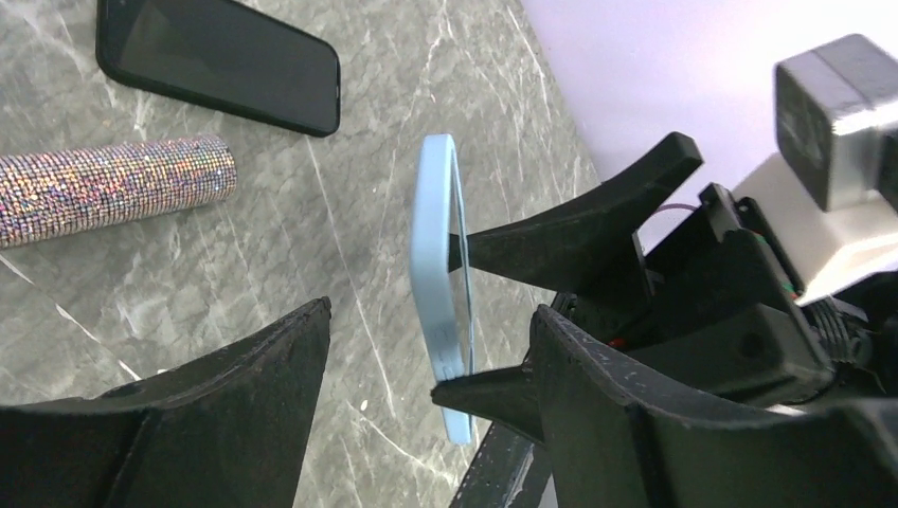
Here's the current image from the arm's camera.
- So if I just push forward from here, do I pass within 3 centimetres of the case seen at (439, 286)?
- Yep
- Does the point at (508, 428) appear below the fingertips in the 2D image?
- Yep
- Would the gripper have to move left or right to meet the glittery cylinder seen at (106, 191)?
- Left
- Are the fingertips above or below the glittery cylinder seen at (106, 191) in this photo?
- Below
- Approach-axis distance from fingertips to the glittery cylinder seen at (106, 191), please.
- 0.078 metres
